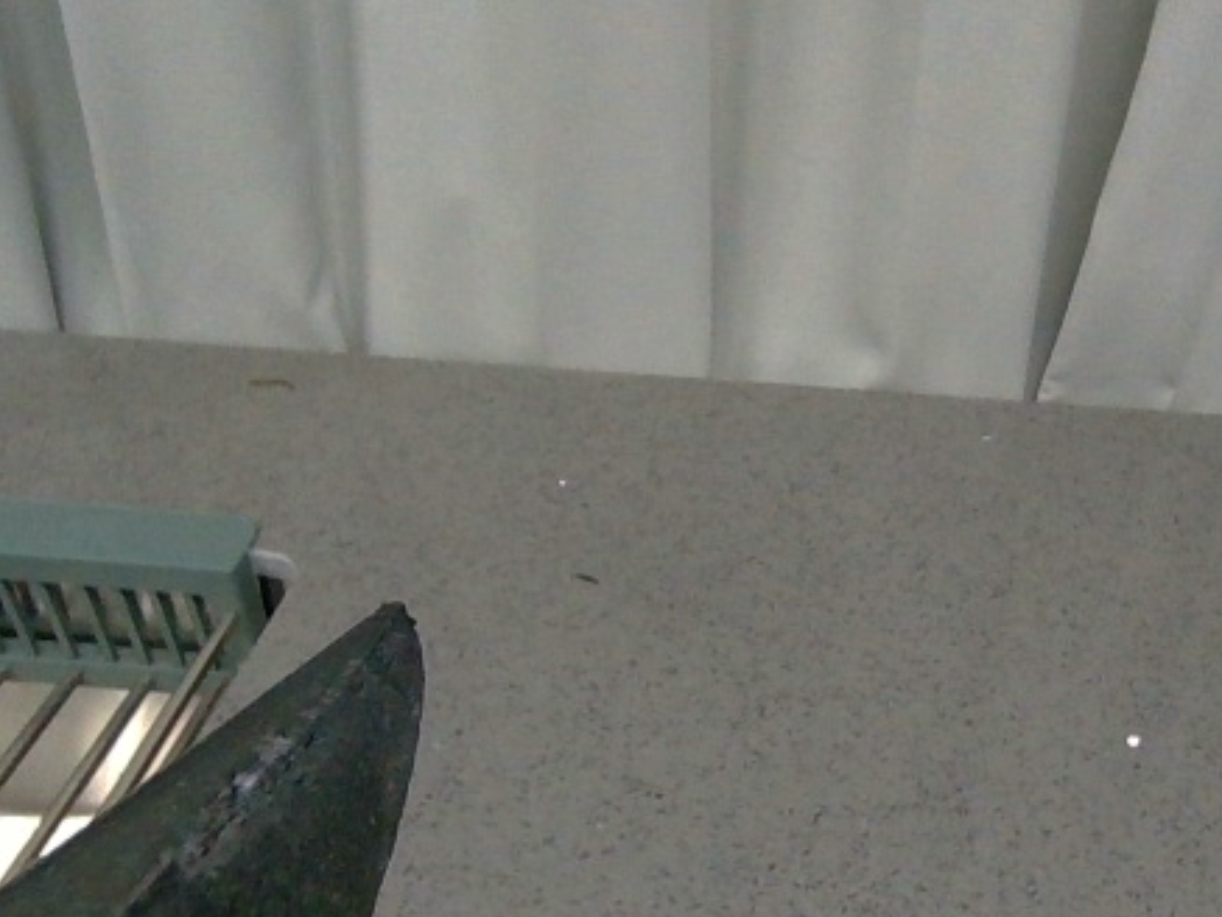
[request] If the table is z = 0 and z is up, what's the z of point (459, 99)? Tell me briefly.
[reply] Its height is 15.9 cm.
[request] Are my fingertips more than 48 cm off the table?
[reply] no
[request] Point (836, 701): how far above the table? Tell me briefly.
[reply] It's 0.0 cm up.
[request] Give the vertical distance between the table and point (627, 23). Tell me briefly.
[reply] Its height is 20.6 cm.
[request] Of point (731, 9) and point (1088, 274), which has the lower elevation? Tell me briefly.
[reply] It's point (1088, 274).
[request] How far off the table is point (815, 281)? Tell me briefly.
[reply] Its height is 7.0 cm.
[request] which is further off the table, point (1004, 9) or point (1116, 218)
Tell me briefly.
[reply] It's point (1004, 9).
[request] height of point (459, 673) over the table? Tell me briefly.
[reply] Its height is 0.0 cm.
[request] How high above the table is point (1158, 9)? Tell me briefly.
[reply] It's 23.5 cm up.
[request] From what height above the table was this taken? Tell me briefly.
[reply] It's 34.5 cm up.
